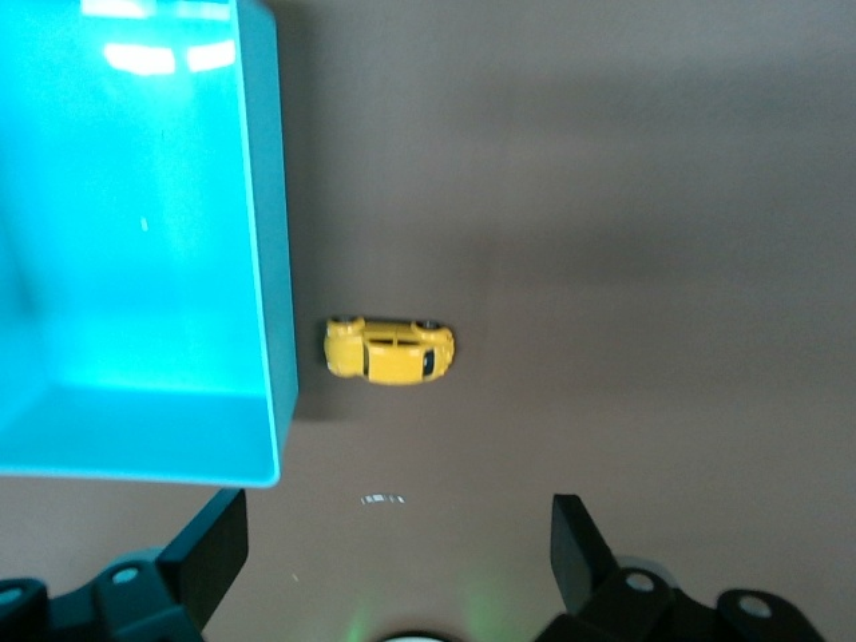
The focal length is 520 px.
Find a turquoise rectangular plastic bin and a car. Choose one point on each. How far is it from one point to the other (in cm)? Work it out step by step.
Turquoise rectangular plastic bin: at (147, 321), depth: about 43.2 cm
Car: at (381, 351), depth: about 40.5 cm
Difference in the image plane: about 20.1 cm
Depth difference = 43.2 - 40.5 = 2.7 cm
Total distance = sqrt(difference in the image plane^2 + depth difference^2) = sqrt(20.1^2 + 2.7^2) = 20.3 cm
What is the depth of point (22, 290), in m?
0.408
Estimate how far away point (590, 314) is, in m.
0.426
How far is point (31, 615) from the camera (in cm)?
9.6
